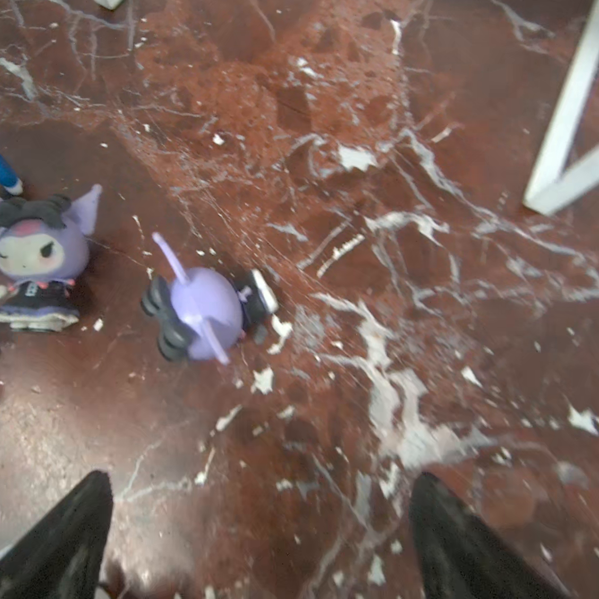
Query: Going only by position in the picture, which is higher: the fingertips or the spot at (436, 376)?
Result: the spot at (436, 376)
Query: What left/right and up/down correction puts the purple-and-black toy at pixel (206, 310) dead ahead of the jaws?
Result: 1.7 cm to the left; 1.7 cm up
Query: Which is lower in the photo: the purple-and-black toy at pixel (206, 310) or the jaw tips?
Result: the jaw tips
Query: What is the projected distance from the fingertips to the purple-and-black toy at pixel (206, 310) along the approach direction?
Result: ~5.7 cm
